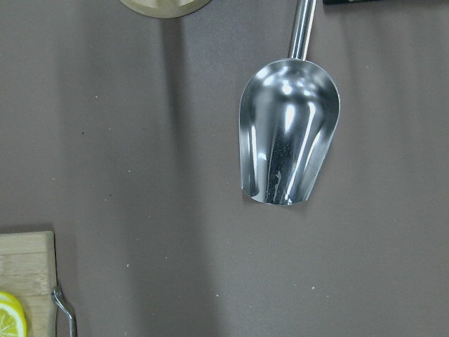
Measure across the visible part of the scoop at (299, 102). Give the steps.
Actual size ≈ 9.8 cm
Edges: (240, 99), (339, 105)
Size in pixels = sqrt((339 - 240)^2 + (105 - 99)^2) = 99 px
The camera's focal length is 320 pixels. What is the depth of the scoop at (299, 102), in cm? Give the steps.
Depth = focal length * actual size / size in pixels = 320 * 9.8 / 99 = 31.7 cm
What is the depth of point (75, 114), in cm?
36.5
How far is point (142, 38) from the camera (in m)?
0.37
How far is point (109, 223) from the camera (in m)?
0.36
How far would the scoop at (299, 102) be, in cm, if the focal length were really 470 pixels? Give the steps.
Depth = focal length * actual size / size in pixels = 470 * 9.8 / 99 = 46.5 cm
